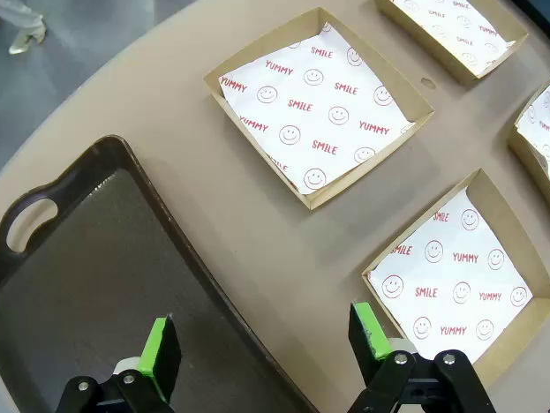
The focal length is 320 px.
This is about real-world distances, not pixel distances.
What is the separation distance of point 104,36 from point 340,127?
137.5 centimetres

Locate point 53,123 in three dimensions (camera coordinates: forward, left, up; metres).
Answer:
(0.294, 0.251, 0.097)

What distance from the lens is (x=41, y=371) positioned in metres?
0.24

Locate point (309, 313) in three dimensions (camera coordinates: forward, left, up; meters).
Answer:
(0.239, -0.027, -0.084)

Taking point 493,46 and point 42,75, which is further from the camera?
point 42,75

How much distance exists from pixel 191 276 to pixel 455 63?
0.987ft

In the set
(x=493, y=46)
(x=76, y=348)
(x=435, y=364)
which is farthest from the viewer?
(x=493, y=46)

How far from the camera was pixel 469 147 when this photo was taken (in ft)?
0.84

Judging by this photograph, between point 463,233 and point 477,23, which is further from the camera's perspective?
point 477,23

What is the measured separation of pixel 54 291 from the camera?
254 millimetres

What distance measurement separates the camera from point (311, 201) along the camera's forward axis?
0.833 ft

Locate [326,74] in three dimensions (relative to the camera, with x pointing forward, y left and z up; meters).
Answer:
(0.270, -0.046, 0.119)

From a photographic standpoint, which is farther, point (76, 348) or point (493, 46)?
point (493, 46)

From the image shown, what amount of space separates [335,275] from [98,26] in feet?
5.05

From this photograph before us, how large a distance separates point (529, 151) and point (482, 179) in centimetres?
6.6

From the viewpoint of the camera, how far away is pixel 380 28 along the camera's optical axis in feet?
0.94

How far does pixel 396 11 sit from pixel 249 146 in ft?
0.65

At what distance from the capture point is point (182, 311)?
0.24 m

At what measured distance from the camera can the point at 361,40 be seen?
0.25 metres

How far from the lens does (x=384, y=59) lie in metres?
0.25

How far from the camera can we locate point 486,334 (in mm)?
220

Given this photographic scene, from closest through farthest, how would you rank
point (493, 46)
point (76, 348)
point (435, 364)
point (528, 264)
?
point (435, 364) < point (528, 264) < point (76, 348) < point (493, 46)

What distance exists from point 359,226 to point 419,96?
121 mm
